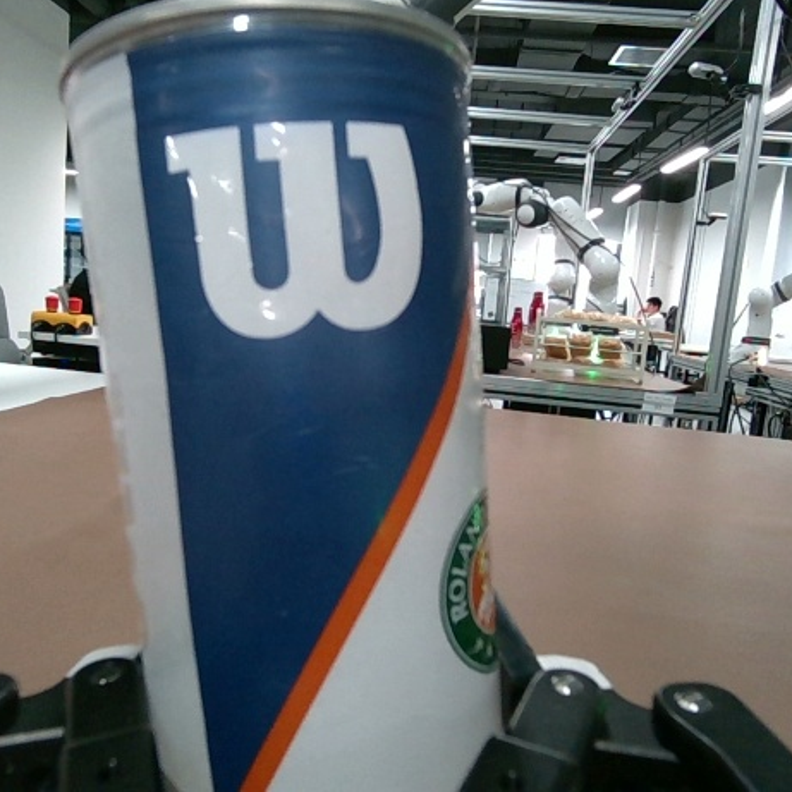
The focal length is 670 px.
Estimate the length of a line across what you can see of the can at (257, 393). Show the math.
True span ≈ 5.7 cm
Opposite edges: (110, 401), (477, 383)
Span in the image = sqrt((477 - 110)^2 + (401 - 383)^2) = 367 px
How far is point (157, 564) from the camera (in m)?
0.10
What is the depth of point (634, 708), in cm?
11.5
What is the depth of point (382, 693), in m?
0.10
